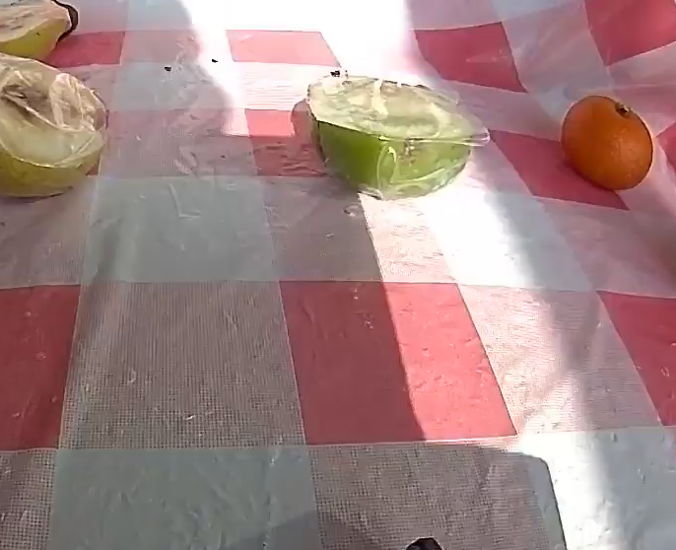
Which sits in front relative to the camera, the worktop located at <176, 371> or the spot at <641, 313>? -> The worktop located at <176, 371>.
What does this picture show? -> A sunlit table with a red and white checked cloth holds a small orange citrus fruit, a cut green fruit in clear plastic wrap, and other pale green wrapped pieces at the left edge.
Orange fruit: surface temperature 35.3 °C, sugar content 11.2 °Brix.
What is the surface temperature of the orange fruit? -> The orange fruit's surface temperature is 35.3 °C.
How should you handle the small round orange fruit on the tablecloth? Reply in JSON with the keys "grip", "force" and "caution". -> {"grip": "close around the sides of the fruit at its widest part", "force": "gentle", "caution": "it can roll away or bruise if squeezed too hard"}
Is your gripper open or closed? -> That can't be told from this photo, because only a small dark tip shows at the bottom edge.
